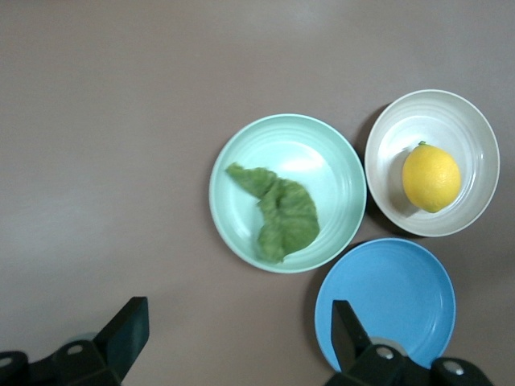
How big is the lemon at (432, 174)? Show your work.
Actual size ~ 7.5 cm
Opposite edges: (417, 207), (444, 151)
Apparent size = sqrt((444 - 417)**2 + (207 - 151)**2) = 62 px
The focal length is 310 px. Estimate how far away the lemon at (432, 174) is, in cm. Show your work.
Depth = focal length * actual size / apparent size = 310 * 7.5 / 62 = 37.5 cm
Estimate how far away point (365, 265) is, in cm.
42.2
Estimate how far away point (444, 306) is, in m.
0.430
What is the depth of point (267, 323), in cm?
41.3
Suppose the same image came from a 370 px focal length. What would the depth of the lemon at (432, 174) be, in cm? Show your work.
Depth = focal length * actual size / apparent size = 370 * 7.5 / 62 = 44.8 cm
